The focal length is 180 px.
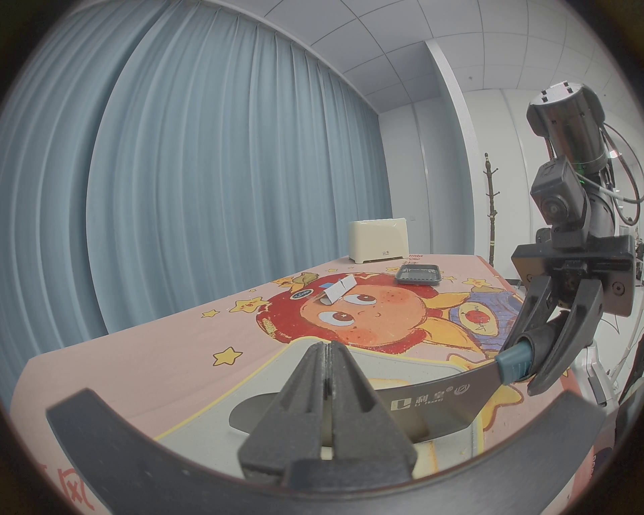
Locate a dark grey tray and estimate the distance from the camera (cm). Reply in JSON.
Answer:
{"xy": [418, 274], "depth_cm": 41.0}

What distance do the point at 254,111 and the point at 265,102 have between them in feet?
0.481

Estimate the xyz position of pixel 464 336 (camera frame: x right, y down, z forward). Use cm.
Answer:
(17.4, 9.8, 16.2)

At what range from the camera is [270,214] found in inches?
41.22

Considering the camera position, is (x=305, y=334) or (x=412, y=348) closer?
(x=412, y=348)

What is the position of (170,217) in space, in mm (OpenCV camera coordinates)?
(-679, -177, 629)

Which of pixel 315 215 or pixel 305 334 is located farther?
pixel 315 215

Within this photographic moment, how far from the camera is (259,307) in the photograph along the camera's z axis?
1.059 feet

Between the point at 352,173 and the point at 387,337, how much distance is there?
183.8 cm

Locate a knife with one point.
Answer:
(436,401)

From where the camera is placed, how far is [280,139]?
1037 mm

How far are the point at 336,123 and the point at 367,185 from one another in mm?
809

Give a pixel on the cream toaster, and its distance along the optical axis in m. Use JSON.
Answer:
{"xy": [378, 239], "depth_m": 0.627}

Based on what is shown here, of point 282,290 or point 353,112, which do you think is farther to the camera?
point 353,112

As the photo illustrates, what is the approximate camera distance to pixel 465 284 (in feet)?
1.014

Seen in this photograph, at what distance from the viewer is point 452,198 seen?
78.89 inches

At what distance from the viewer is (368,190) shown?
2.004 meters

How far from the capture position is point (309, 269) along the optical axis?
2.043 feet

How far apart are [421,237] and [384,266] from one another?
7.568 feet

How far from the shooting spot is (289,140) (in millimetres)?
1098
